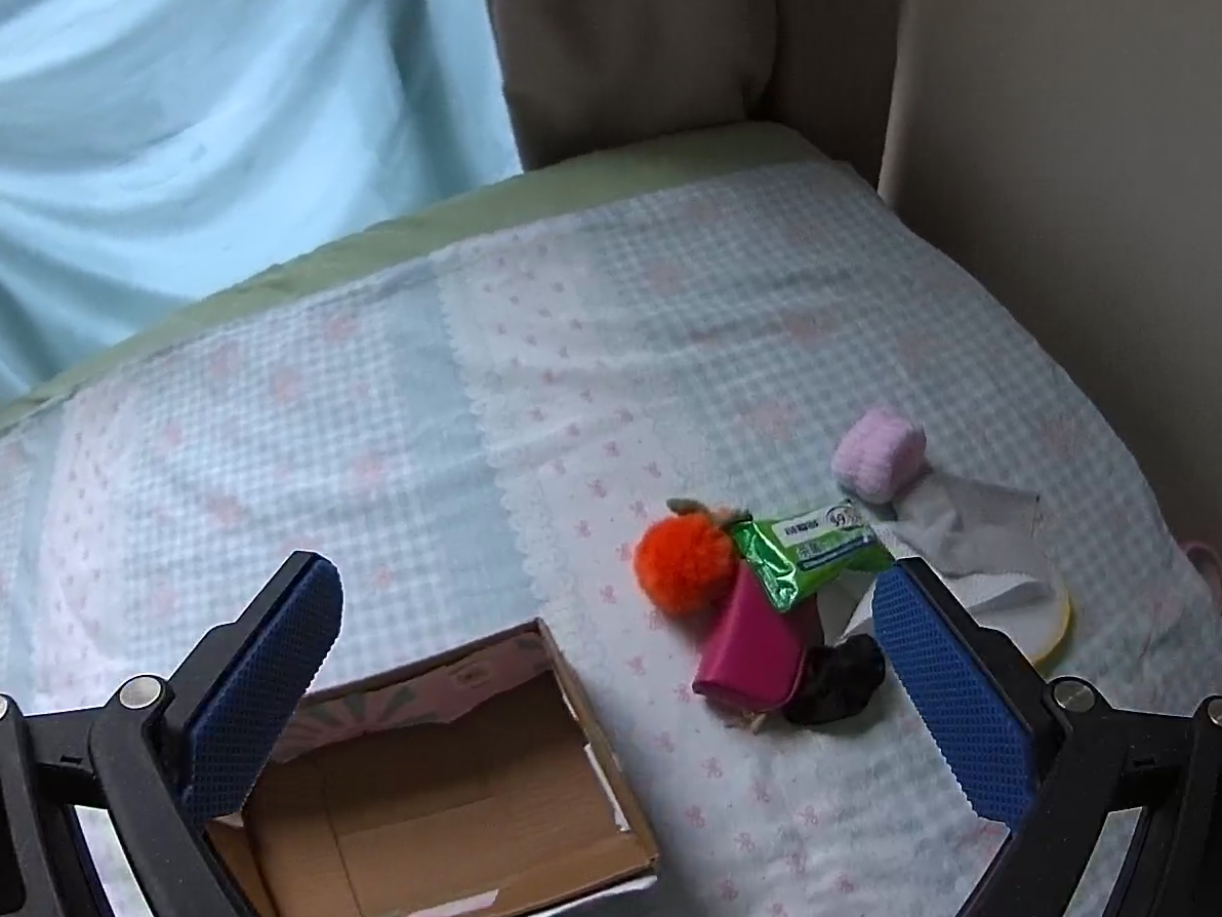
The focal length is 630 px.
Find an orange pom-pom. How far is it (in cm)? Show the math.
Position in the image: (681, 559)
Endpoints: (645, 593), (723, 531)
Size in pixels = sqrt((723 - 645)^2 + (593 - 531)^2) = 100 px
True size: about 7.0 cm
Distance = focal length * true size / size in pixels = 630 * 7.0 / 100 = 44.1 cm
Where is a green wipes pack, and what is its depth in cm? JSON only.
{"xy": [795, 555], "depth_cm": 40.8}
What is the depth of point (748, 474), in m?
0.514
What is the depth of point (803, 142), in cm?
83.2
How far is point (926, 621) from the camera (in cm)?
9.3
